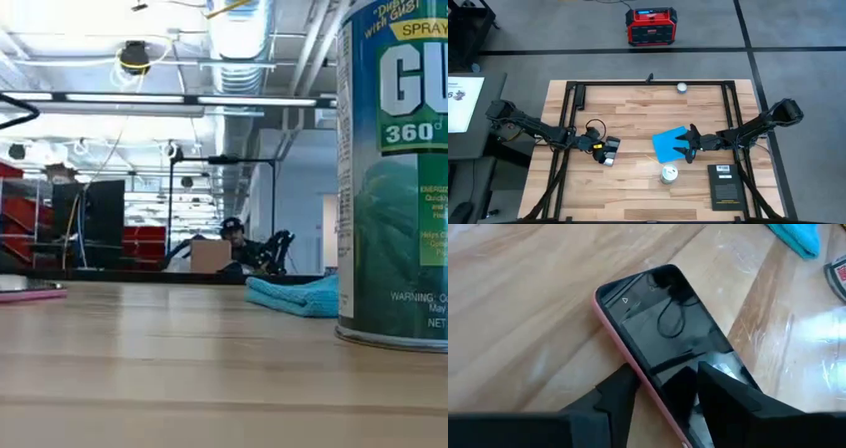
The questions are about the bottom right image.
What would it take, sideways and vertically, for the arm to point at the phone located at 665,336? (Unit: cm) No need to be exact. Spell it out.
Zero centimetres to the left; two centimetres up.
